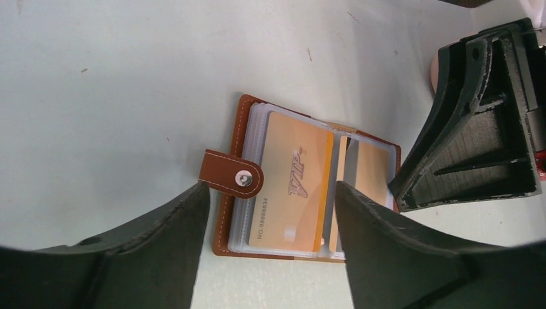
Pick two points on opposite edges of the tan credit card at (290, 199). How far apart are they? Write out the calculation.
Real size ~ 8.6 cm
Opposite edges: (283, 249), (302, 121)
Size in the image = sqrt((302 - 283)**2 + (249 - 121)**2) = 129 px
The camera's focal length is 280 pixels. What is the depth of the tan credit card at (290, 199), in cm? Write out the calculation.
Depth = focal length * real size / size in the image = 280 * 8.6 / 129 = 18.7 cm
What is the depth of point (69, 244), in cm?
13.7
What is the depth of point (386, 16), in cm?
26.8
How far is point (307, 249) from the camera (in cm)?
18.2
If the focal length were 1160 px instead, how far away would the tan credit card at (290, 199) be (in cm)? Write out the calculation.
Depth = focal length * real size / size in the image = 1160 * 8.6 / 129 = 77.3 cm
